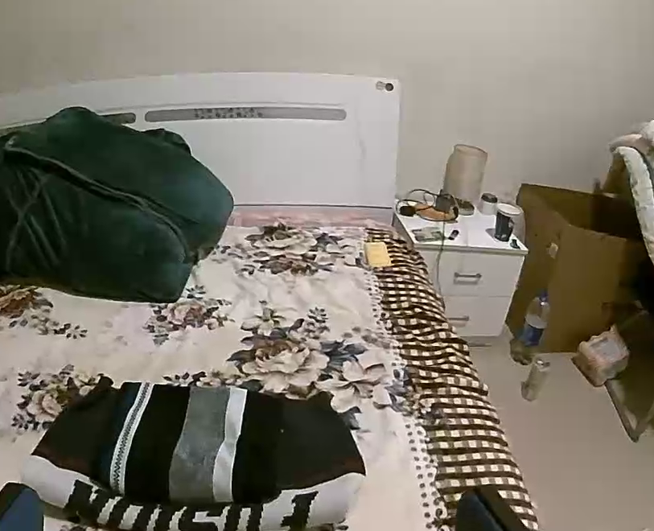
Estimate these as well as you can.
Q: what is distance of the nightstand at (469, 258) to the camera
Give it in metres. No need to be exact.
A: About 2.2 metres
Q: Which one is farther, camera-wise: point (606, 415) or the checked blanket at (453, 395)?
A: Point (606, 415)
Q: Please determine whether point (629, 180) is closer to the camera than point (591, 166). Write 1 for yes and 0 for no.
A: 1
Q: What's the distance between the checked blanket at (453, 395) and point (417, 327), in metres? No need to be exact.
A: About 0.3 metres
